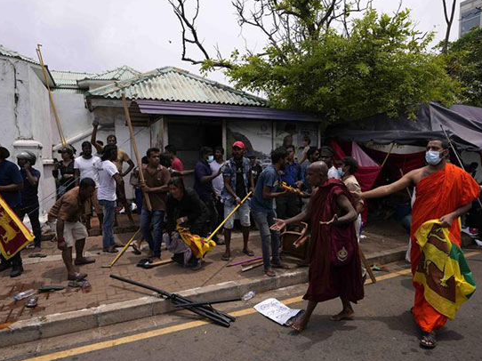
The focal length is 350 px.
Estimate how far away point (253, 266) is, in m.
5.398
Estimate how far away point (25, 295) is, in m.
4.322
